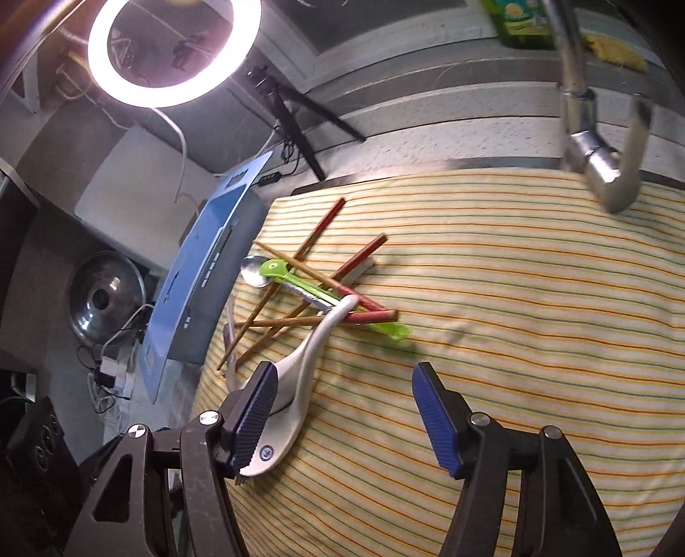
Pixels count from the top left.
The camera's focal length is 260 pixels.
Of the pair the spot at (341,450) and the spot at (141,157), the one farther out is the spot at (141,157).
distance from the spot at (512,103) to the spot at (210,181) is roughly 692mm
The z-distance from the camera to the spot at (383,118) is 325mm.
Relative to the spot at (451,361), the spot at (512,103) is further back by 67mm.
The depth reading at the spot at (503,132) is 232mm.
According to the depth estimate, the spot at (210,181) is 598mm from the camera.
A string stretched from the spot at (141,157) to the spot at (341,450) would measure 738mm.
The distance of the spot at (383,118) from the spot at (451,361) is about 354mm.
